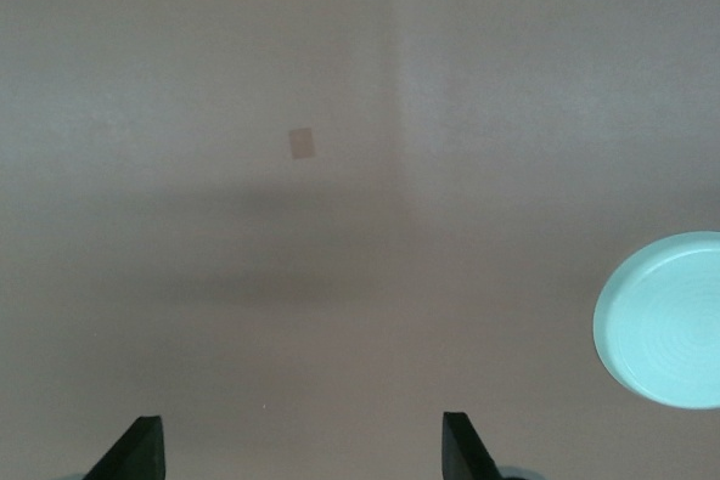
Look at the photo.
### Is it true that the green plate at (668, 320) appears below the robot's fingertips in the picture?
No.

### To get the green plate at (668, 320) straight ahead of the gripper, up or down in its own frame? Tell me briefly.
The gripper should go down.

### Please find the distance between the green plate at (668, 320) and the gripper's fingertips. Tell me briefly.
428 mm in a straight line.

